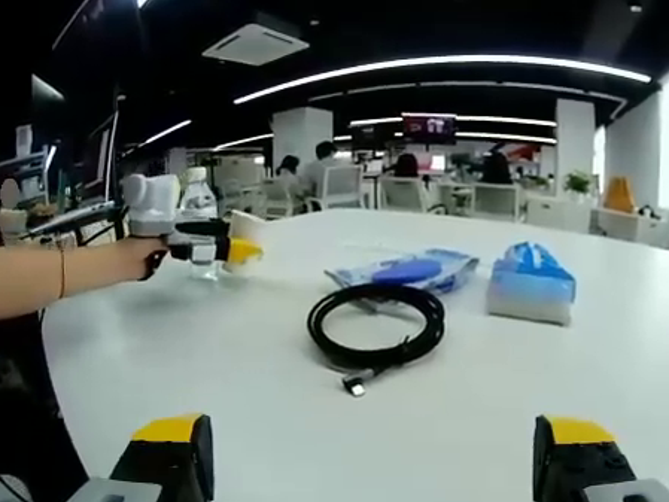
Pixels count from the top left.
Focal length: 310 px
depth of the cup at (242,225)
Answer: That's 420 millimeters.
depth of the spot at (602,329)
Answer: That's 260 millimeters.
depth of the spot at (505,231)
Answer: That's 828 millimeters.
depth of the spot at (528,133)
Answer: That's 4255 millimeters.
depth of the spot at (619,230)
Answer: That's 1817 millimeters.
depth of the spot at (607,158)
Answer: That's 3267 millimeters.
